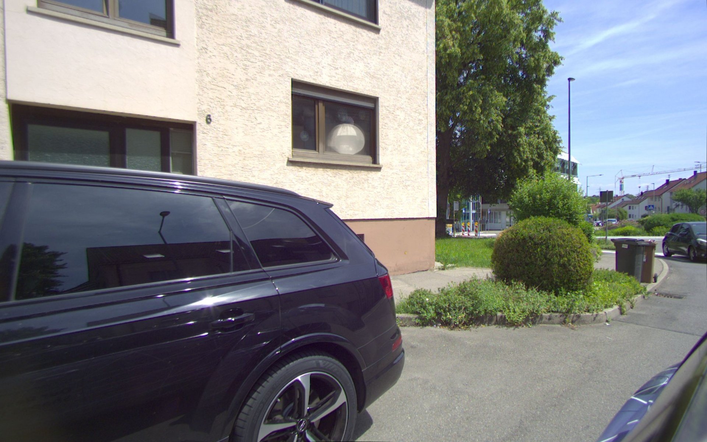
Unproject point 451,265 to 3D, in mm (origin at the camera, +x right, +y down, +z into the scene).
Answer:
(2537, 1148, 9063)

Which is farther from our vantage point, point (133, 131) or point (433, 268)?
point (433, 268)

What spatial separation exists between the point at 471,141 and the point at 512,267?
463 inches

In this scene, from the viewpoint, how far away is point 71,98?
459 cm

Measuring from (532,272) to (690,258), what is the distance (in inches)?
531

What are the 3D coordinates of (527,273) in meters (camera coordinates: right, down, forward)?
(2.83, 0.87, 5.78)

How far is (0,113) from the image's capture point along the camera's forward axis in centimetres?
424

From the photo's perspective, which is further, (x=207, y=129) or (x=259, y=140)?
(x=259, y=140)

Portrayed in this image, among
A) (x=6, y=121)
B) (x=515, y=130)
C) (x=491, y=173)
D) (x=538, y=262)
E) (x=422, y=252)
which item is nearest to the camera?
(x=6, y=121)

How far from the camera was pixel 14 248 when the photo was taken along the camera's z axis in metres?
1.34

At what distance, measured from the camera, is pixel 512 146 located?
17.1 metres

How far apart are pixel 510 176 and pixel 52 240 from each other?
62.1ft

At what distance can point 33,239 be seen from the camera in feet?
4.85

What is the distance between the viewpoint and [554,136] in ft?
56.7

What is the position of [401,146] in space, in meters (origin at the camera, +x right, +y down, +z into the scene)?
(1.13, -1.45, 7.82)

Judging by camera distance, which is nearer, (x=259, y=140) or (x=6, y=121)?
(x=6, y=121)

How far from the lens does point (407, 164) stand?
794cm

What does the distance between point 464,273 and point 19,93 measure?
8.06 meters

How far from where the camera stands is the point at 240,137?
5.85 metres

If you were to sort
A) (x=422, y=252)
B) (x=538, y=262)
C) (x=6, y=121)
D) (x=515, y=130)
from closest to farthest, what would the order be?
(x=6, y=121), (x=538, y=262), (x=422, y=252), (x=515, y=130)

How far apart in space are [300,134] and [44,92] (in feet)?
13.6

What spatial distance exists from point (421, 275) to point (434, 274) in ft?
0.92

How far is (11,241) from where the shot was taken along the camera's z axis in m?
1.37
